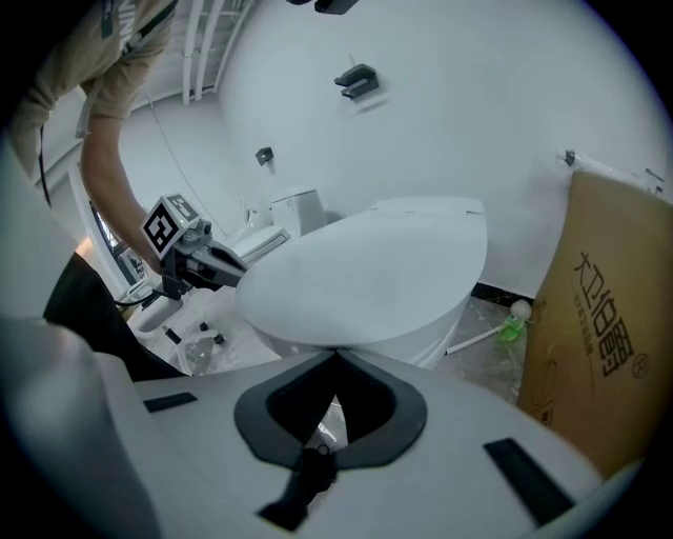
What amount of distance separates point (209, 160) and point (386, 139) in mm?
2429

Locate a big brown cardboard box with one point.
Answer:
(604, 315)

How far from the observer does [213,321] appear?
1066mm

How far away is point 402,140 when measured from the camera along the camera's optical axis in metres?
0.56

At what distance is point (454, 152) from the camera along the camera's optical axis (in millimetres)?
453

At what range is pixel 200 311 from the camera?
124.9cm

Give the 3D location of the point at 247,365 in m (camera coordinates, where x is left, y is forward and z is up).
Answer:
(0.481, 0.706, -0.504)

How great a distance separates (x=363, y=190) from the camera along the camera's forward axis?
85.7 centimetres

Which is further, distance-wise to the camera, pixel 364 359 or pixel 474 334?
pixel 474 334

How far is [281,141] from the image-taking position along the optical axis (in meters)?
1.07

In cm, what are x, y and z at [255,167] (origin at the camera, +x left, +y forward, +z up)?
(100.7, 160.5, 124.7)

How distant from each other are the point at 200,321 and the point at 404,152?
186.7 centimetres

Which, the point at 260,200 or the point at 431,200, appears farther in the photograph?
the point at 260,200

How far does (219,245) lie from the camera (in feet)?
0.83

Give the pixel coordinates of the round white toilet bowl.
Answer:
[443, 315]

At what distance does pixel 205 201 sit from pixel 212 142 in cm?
86.9

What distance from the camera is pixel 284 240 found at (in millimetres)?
883

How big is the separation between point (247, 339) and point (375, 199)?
112.2cm

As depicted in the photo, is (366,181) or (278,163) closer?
(366,181)
